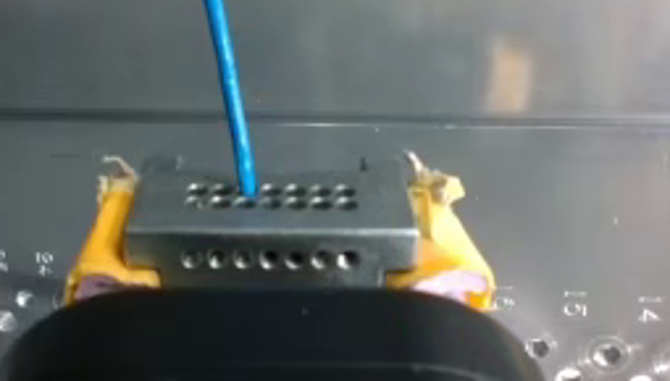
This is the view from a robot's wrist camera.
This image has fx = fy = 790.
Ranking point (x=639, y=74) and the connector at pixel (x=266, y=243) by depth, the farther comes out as point (x=639, y=74).
